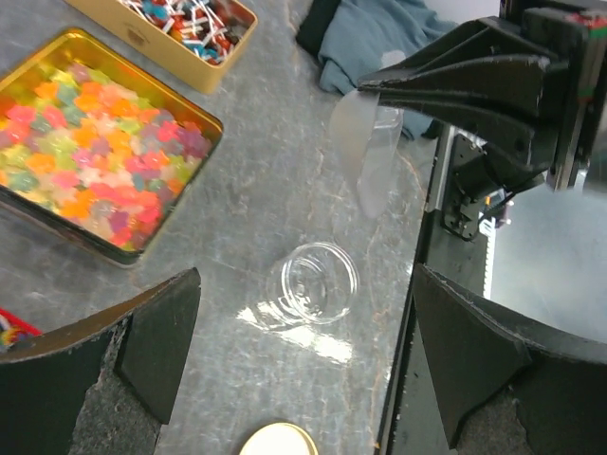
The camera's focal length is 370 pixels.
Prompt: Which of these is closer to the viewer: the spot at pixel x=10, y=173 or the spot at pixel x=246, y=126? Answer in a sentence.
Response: The closer one is the spot at pixel x=10, y=173.

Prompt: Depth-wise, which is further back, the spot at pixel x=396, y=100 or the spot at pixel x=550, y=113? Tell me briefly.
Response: the spot at pixel x=396, y=100

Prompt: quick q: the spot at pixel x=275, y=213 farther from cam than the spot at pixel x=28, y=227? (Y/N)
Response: Y

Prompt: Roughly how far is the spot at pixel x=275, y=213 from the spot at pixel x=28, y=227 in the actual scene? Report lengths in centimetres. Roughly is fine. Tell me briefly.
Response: Somewhere around 24 cm.

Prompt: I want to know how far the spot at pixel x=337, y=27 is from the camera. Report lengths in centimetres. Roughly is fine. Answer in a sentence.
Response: I'd say 55 cm.

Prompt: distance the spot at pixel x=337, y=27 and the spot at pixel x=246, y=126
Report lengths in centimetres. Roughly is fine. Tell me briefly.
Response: About 22 cm.

